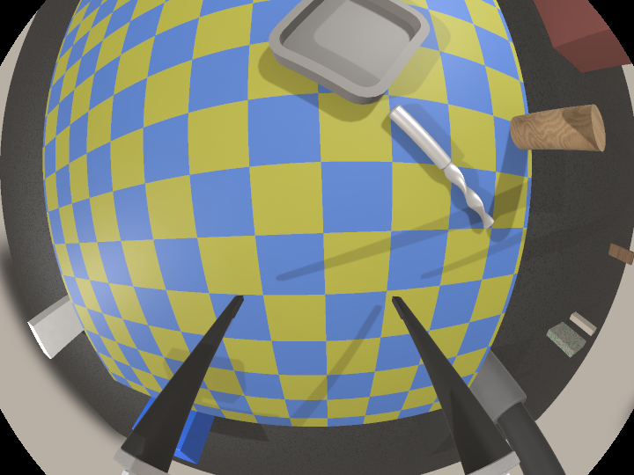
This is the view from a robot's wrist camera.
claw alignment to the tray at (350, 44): 2.1 centimeters to the right, 17.3 centimeters up
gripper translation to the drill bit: 7.7 centimeters to the right, 9.4 centimeters up, 0.5 centimeters forward
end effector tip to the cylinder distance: 20.5 centimeters
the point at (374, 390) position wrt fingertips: 6.0 centimeters to the right, 12.9 centimeters down, 1.3 centimeters forward
